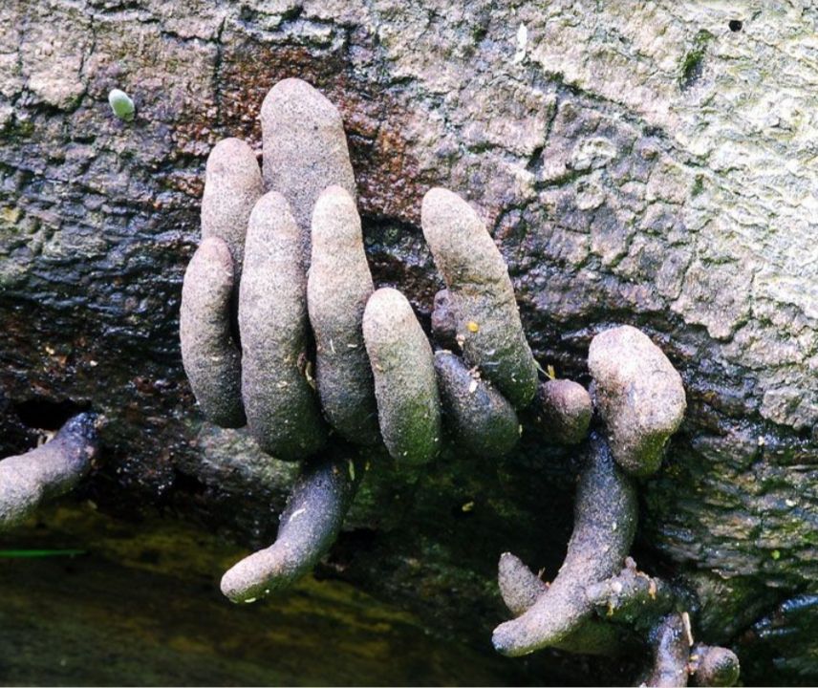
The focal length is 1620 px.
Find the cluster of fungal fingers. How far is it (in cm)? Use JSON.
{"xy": [336, 331], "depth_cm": 31.7}
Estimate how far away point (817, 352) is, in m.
0.36
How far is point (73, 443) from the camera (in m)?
0.39
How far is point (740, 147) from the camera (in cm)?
35.7
